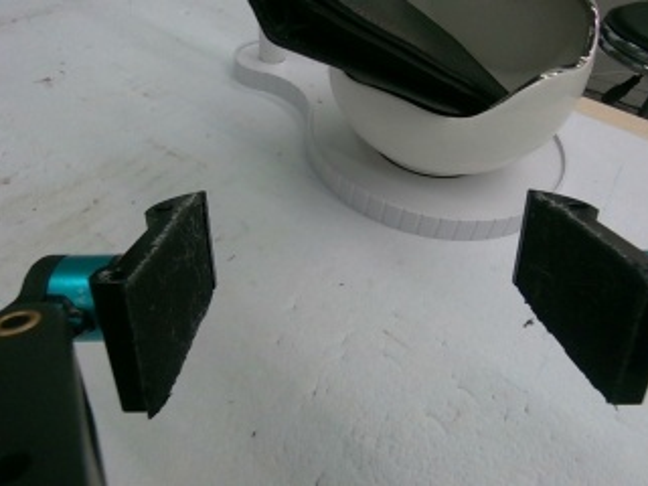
### Who's closer to the camera, the spot at (x=146, y=195) or the sheet at (x=357, y=343)?
the sheet at (x=357, y=343)

### What's the camera-distance offset of the spot at (x=298, y=106) beyond the spot at (x=215, y=193)? Use centimetres.
6.2 cm

### Which is closer to where the photo was taken from, the spot at (x=235, y=213) or the bowl at (x=466, y=130)?
the bowl at (x=466, y=130)

